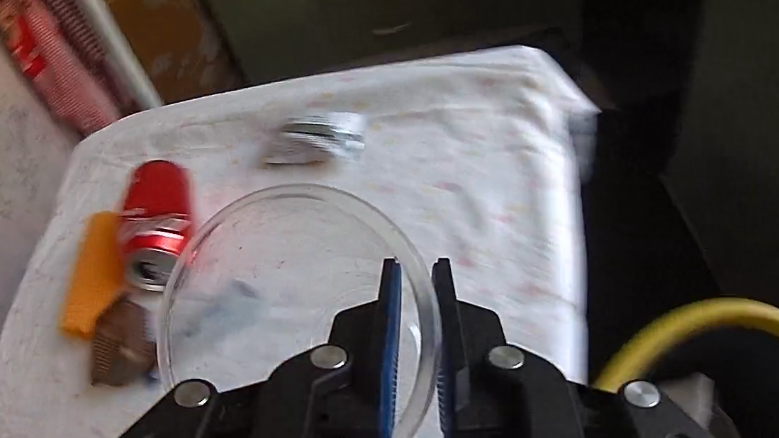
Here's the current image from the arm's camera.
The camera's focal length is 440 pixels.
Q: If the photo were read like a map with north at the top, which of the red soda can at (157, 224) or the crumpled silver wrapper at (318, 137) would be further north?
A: the crumpled silver wrapper
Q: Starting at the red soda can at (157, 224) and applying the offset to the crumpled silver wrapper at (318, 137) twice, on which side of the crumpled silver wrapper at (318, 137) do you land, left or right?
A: right
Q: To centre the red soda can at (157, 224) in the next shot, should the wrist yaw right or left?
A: left
